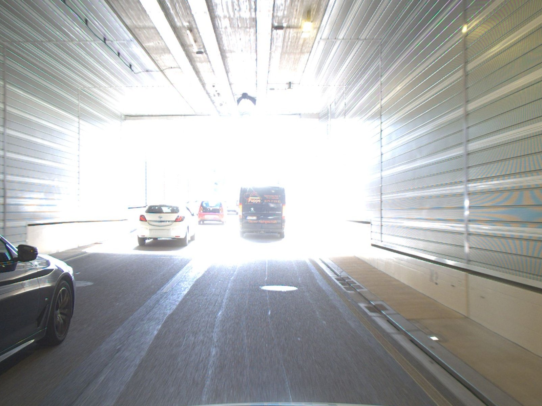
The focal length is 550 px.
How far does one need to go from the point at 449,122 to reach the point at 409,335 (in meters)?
3.18

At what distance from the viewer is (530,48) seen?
228 inches

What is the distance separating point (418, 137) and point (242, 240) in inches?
518

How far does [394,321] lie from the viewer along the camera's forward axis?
7333 millimetres

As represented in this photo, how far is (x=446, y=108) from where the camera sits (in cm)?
813

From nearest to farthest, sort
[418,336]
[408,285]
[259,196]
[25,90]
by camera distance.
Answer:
[418,336], [408,285], [25,90], [259,196]

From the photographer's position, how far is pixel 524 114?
5853 mm

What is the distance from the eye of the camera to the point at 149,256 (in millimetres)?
14903

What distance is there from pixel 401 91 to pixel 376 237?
363 cm

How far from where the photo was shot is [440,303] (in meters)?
8.42

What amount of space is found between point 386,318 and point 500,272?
1.78 metres

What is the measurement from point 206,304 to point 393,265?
4.74 m

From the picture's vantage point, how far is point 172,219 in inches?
701

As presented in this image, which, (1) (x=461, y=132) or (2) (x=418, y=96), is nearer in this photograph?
(1) (x=461, y=132)

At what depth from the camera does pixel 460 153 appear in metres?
7.63

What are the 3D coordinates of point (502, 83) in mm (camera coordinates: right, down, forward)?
(2691, -1320, 6369)

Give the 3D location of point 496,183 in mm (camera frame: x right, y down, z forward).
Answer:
(2672, -225, 6518)

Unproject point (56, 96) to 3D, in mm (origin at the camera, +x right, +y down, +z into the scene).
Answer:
(-6011, -2839, 15237)

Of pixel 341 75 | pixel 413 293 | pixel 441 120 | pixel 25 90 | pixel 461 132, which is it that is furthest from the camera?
pixel 341 75

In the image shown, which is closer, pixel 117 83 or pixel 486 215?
pixel 486 215

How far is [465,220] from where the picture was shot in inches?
296

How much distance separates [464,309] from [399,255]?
3392mm

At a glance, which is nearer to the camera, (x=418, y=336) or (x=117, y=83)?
(x=418, y=336)
